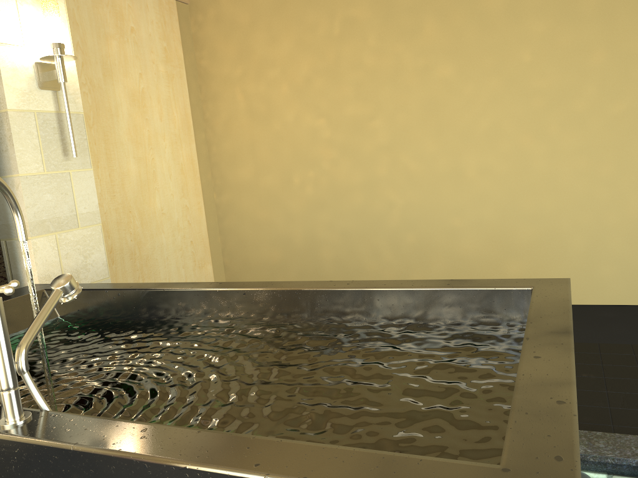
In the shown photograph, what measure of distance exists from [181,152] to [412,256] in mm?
1956

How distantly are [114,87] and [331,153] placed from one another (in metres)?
1.60

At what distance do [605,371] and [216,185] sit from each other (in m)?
3.20

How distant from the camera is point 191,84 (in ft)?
14.7

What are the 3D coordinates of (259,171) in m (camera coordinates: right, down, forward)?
(-0.48, -0.48, 4.49)

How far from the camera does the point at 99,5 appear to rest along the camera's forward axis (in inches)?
142

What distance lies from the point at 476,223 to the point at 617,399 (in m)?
1.71

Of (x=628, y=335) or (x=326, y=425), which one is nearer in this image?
(x=326, y=425)

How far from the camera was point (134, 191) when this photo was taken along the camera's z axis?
3.82 m

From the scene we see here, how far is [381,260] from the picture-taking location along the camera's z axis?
4.20 meters

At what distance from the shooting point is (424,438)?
997 millimetres

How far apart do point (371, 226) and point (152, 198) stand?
5.32 feet

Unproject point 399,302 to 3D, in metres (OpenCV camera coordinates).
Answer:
(0.24, 0.21, 1.65)

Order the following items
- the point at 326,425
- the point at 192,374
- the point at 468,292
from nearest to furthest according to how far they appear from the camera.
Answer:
the point at 326,425 → the point at 192,374 → the point at 468,292

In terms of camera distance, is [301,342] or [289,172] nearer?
[301,342]

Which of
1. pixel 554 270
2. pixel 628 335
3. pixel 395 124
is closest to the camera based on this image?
pixel 628 335

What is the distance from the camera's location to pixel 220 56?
4460mm

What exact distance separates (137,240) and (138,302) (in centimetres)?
187

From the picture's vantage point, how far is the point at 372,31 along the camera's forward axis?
155 inches

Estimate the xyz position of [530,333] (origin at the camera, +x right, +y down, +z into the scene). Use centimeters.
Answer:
(44, 21, 114)

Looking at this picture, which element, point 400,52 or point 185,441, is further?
point 400,52

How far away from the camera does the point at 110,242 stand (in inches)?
142

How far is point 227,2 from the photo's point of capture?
4359 mm
